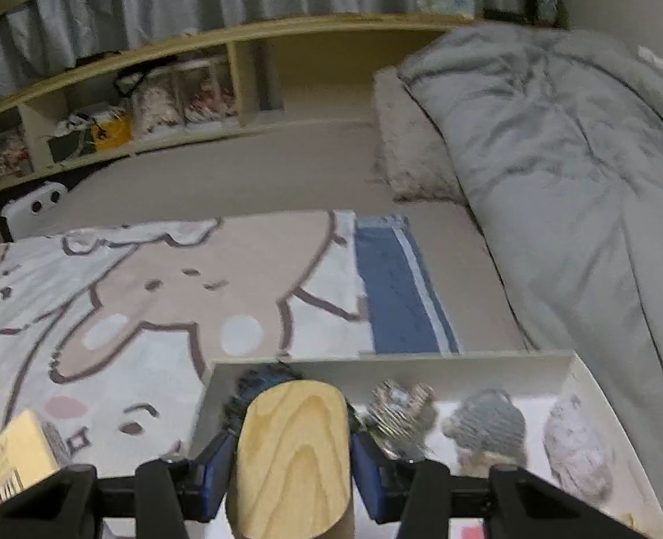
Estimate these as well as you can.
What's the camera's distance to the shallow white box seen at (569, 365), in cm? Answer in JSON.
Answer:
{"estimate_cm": 32.9}
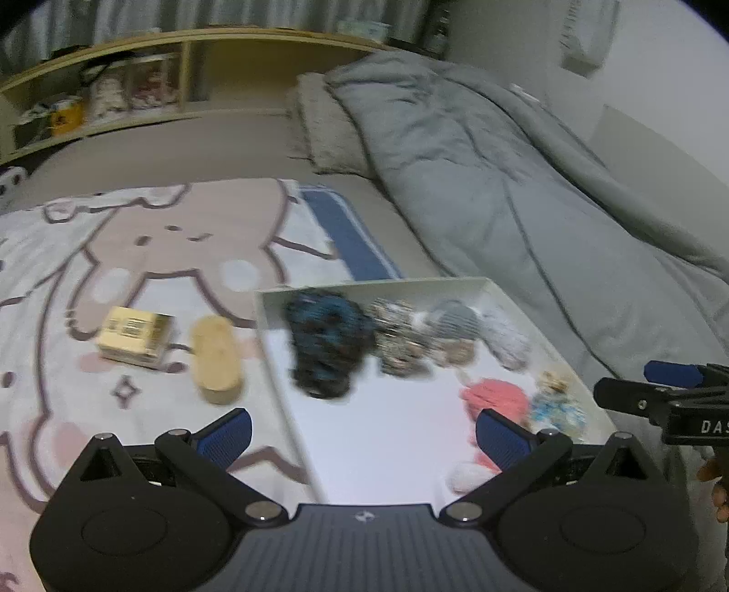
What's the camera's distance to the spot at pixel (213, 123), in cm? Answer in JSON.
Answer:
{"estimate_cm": 77.4}
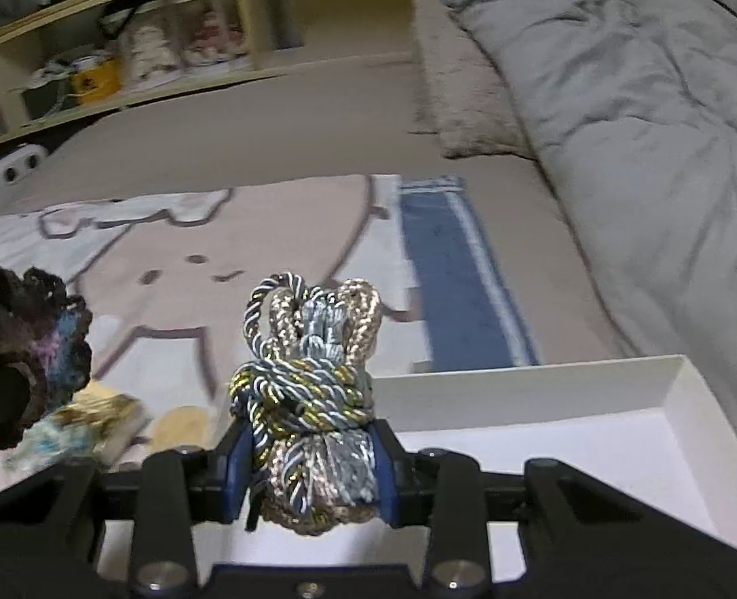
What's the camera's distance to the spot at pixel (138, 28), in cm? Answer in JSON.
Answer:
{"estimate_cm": 98.8}
